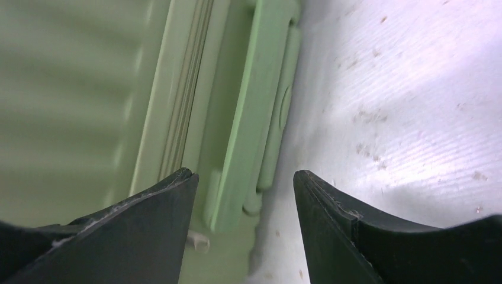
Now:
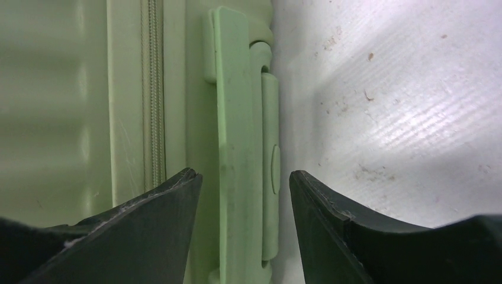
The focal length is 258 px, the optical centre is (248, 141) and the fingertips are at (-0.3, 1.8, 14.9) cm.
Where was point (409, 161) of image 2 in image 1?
[402, 103]
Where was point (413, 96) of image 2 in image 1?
[414, 49]
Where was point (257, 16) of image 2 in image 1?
out of view
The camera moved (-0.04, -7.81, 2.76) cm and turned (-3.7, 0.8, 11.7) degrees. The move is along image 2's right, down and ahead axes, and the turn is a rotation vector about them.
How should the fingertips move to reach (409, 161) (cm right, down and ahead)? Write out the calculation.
Same point in image 1: (402, 103)
Lens distortion: small
Corrected for the turn = (402, 103) rotated by (3.7, -0.8, -11.7) degrees = (387, 56)
Parallax in y = 56 − 161 = -105 px
Pixels from centre = 56 − 141 = -85 px
Depth = (focal length × move down − pixels from centre × move ahead) ÷ parallax = (258 × (-7.81) − (-85) × 2.76) ÷ (-105) = (-2014.98 − (-234.6)) ÷ (-105) = -1780.38 ÷ (-105) = 17.0 cm
Right of the camera = (x − centre x) × depth ÷ focal length = (409 − 248) × 17.0 ÷ 258 = 10.6 cm
Down from the camera = (y − centre y) × depth ÷ focal length = (161 − 141) × 17.0 ÷ 258 = 1.3 cm
From the fingertips = (right, down, depth) − fingertips = (10.6, 1.3, 17.0) − (-0.3, 1.8, 14.9) = (10.9, -0.5, 2.1) cm
Would the fingertips close on that exact spot? no
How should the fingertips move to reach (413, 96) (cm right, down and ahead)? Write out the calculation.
Same point in image 1: (414, 49)
Lens distortion: small
Corrected for the turn = (414, 49) rotated by (3.7, -0.8, -11.7) degrees = (390, -2)
Parallax in y = -2 − 96 = -98 px
Pixels from centre = -2 − 141 = -143 px
Depth = (focal length × move down − pixels from centre × move ahead) ÷ parallax = (258 × (-7.81) − (-143) × 2.76) ÷ (-98) = (-2014.98 − (-394.68)) ÷ (-98) = -1620.3 ÷ (-98) = 16.5 cm
Right of the camera = (x − centre x) × depth ÷ focal length = (413 − 248) × 16.5 ÷ 258 = 10.6 cm
Down from the camera = (y − centre y) × depth ÷ focal length = (96 − 141) × 16.5 ÷ 258 = -2.9 cm
From the fingertips = (right, down, depth) − fingertips = (10.6, -2.9, 16.5) − (-0.3, 1.8, 14.9) = (10.9, -4.7, 1.6) cm
Would the fingertips close on that exact spot? no
